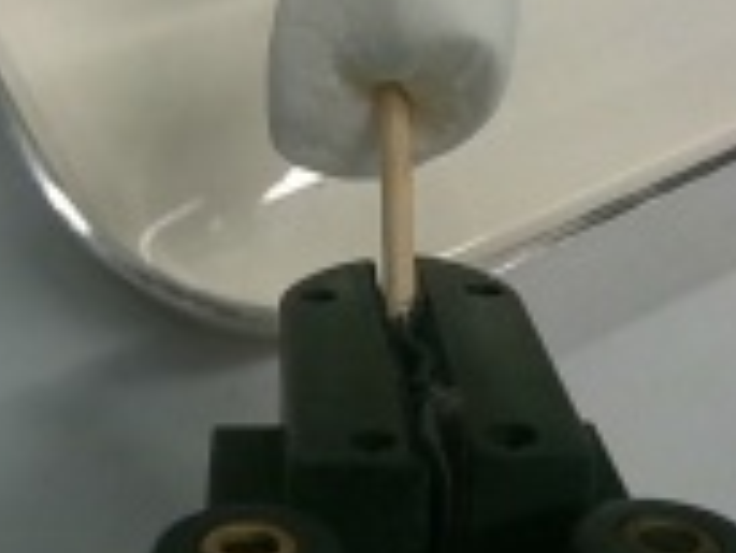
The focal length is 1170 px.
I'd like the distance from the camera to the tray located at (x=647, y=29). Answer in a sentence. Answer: The estimated depth of the tray located at (x=647, y=29) from the camera is 17 cm.
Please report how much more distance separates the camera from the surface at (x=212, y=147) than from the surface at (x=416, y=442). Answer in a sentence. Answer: The distance from the camera to the surface at (x=212, y=147) exceeds that to the surface at (x=416, y=442) by 7 cm.
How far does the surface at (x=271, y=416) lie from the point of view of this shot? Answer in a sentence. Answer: The surface at (x=271, y=416) is at a depth of 13 cm.
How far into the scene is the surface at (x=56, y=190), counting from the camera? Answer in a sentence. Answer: Looking through the camera, the surface at (x=56, y=190) is about 12 cm away.
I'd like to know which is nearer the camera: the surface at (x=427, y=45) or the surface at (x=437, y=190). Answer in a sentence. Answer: In the depth comparison of the surface at (x=427, y=45) and the surface at (x=437, y=190), the closer one is the surface at (x=427, y=45).
